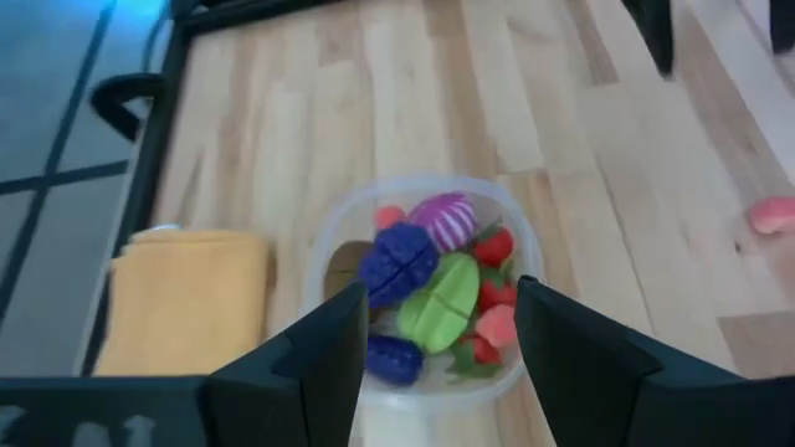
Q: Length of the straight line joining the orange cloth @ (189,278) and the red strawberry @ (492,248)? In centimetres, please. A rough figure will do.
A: 26 centimeters
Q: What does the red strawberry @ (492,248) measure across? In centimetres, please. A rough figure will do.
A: 3 centimeters
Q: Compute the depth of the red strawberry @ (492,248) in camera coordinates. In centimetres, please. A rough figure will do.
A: 30 centimeters
